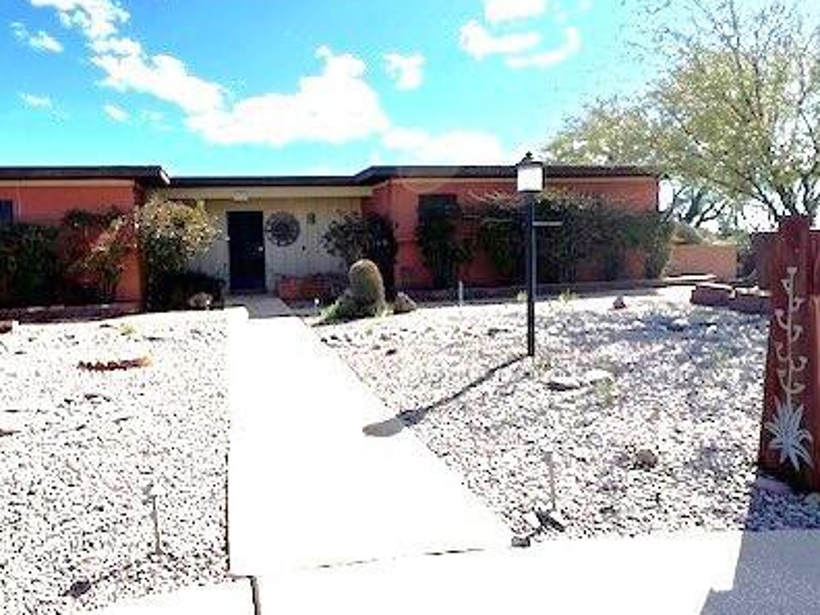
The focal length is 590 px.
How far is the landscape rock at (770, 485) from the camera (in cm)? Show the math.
Endpoints: (751, 482), (794, 493)
Physical size: about 23.7 cm
Apparent size = sqrt((794 - 751)^2 + (493 - 482)^2) = 44 px
Distance from the camera = focal length * physical size / apparent size = 590 * 23.7 / 44 = 317.8 cm
